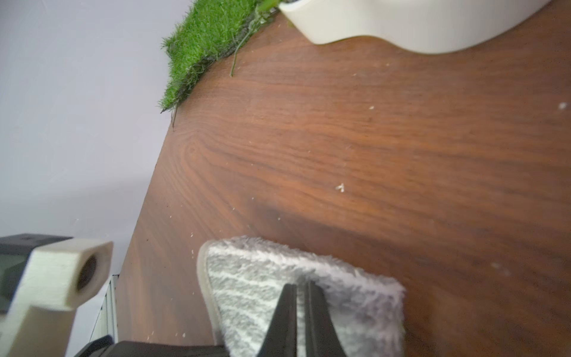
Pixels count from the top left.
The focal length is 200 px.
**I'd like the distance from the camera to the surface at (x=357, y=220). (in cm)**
Roughly 10.9 cm.

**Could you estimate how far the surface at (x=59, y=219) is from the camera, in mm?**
Depth: 388 mm.

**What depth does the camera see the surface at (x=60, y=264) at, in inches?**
Approximately 4.0 in.

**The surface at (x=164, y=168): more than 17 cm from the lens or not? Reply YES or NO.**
YES

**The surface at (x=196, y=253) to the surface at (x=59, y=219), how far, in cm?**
Around 38.2 cm, point to point.

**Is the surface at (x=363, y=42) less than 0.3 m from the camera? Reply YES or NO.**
YES

